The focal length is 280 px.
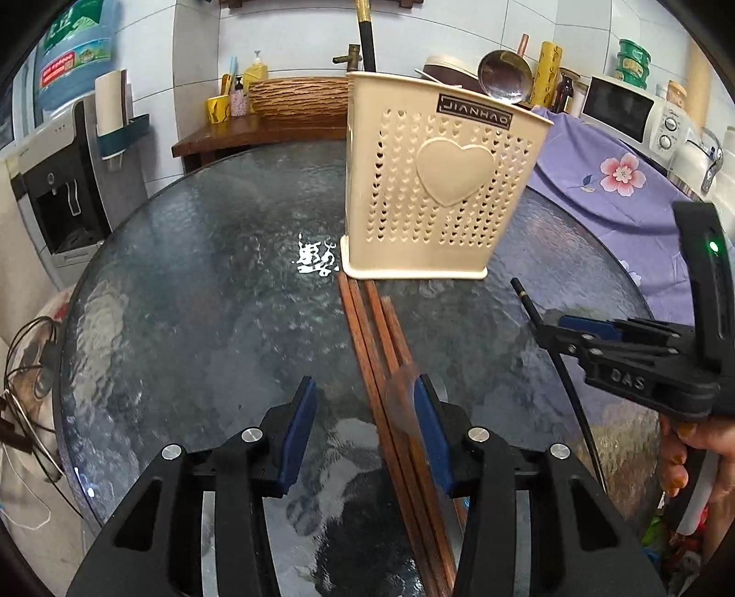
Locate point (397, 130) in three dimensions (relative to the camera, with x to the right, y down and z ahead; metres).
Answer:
(0.018, -0.104, 0.141)

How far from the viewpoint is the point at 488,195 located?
0.607ft

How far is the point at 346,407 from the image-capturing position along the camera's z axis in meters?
0.156

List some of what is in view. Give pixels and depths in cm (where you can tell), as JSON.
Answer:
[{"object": "cream perforated utensil holder", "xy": [437, 183], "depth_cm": 17.1}, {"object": "spoon", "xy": [402, 399], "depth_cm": 15.6}, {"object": "purple flowered cloth", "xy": [606, 169]}, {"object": "black handle", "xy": [367, 41]}, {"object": "basket", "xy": [299, 98], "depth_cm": 58.8}, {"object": "ladle", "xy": [503, 76]}]

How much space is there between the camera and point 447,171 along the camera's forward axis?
0.163m

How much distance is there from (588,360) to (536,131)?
0.500ft

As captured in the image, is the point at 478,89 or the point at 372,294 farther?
the point at 478,89

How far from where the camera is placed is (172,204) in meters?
0.309

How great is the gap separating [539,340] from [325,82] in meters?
0.772

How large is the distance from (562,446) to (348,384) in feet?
0.416

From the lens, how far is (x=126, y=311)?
18.0cm

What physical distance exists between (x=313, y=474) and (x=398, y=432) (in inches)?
2.05

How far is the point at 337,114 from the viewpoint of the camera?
0.674 metres

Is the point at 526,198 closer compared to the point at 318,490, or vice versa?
the point at 318,490

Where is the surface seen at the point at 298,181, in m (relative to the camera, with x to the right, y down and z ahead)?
(-0.097, -0.180, 0.363)

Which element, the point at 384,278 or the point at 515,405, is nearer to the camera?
the point at 515,405

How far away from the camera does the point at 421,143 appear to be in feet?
0.486

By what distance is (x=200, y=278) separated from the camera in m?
0.215
